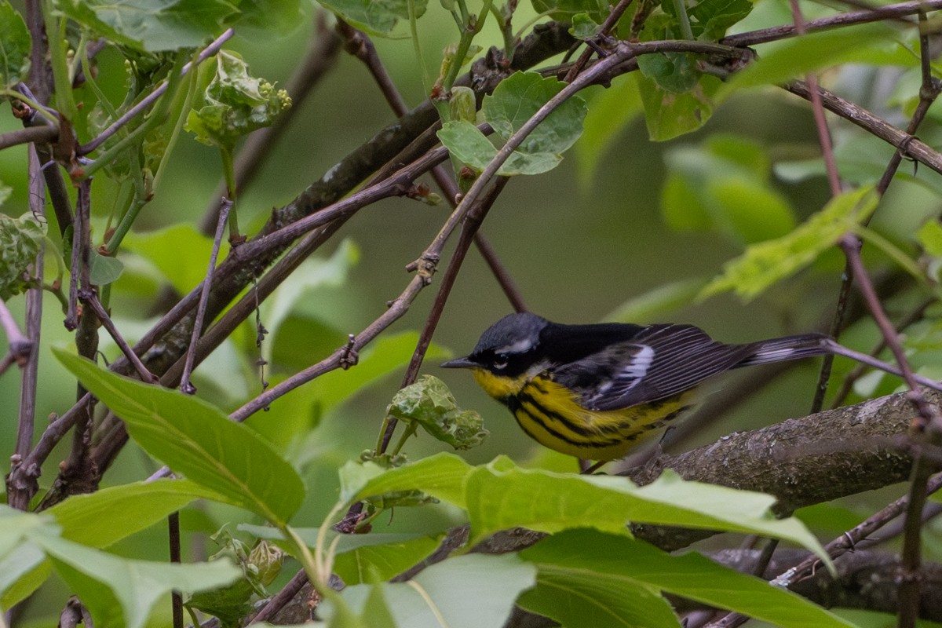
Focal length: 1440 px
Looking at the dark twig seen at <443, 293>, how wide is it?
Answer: Around 0.4 centimetres
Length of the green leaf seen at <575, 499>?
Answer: Around 12.7 centimetres
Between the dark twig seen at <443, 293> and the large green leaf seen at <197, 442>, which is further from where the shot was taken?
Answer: The dark twig
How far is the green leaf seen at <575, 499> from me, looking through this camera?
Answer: Around 37.8 centimetres
